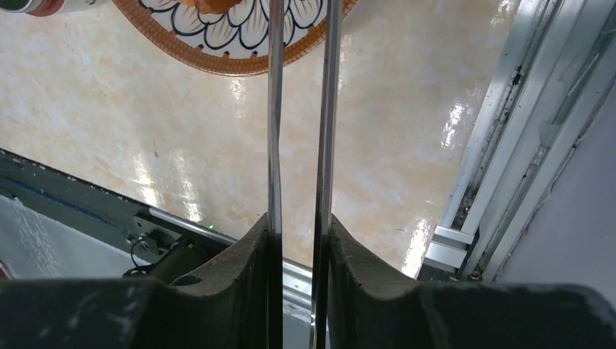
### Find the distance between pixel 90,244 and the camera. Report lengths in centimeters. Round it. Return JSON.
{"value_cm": 52}

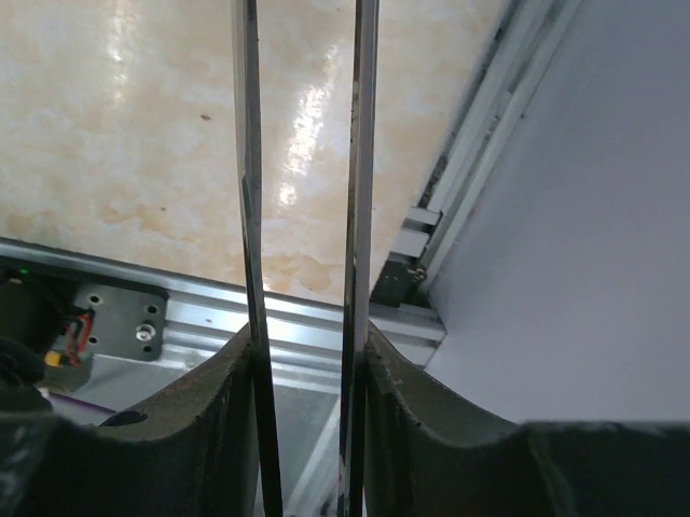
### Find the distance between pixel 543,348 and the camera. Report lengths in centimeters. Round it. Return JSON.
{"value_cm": 27}

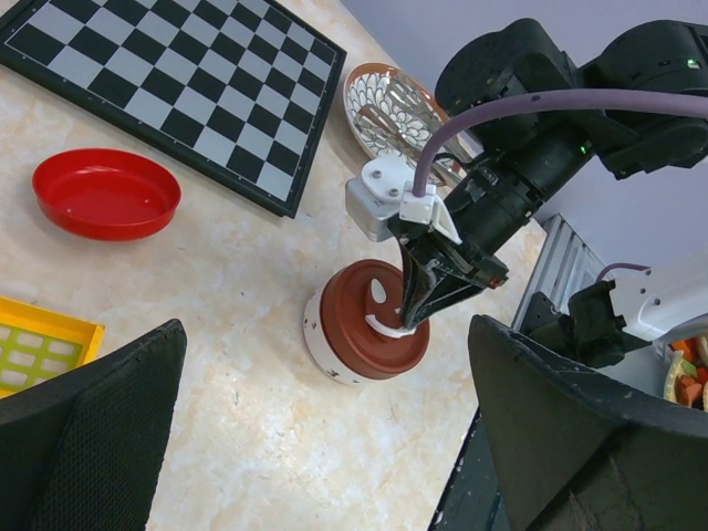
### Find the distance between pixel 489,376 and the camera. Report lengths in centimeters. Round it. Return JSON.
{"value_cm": 13}

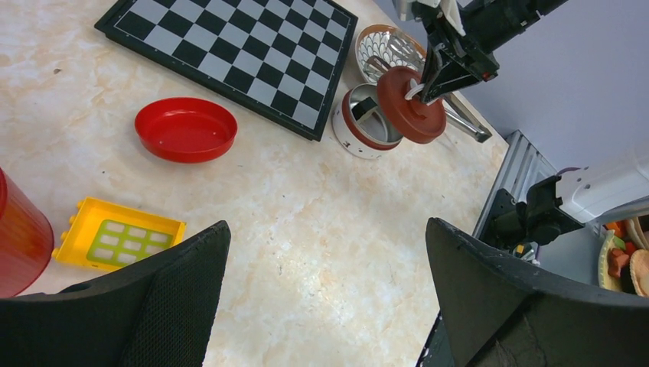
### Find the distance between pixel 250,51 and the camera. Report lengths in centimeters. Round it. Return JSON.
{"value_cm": 49}

